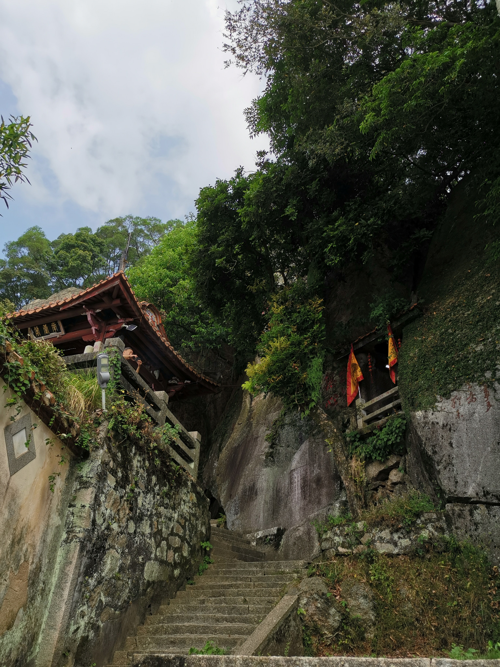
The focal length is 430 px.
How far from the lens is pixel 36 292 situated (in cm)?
2281

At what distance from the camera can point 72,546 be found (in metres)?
5.29

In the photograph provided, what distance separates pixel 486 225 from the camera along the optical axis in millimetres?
9984

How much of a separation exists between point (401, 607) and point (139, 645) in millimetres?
3789

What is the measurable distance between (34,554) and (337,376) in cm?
897

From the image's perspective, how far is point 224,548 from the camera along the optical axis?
9.22 meters

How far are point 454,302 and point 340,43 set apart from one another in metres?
6.61

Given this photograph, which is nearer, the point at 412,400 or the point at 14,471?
the point at 14,471

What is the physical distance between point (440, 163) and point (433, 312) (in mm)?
4732

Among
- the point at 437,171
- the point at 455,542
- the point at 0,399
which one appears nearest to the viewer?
the point at 0,399

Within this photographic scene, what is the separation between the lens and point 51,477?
530cm

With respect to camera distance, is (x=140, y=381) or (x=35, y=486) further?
(x=140, y=381)

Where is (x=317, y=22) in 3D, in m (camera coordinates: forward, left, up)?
(9.73, -1.52, 7.05)

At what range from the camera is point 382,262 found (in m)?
12.8

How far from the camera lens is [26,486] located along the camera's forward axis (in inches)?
191

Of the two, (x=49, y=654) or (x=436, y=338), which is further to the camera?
(x=436, y=338)

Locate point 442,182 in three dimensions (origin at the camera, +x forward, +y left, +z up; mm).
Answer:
(12133, -5455, 4276)

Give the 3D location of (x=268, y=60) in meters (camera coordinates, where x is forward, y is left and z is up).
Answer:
(10.88, -0.47, 6.92)

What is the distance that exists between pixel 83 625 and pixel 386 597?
14.3 feet

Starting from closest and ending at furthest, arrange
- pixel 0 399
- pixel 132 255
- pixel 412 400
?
pixel 0 399, pixel 412 400, pixel 132 255

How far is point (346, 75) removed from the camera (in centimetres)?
1016

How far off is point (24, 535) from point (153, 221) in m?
28.4

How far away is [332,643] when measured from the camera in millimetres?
5941
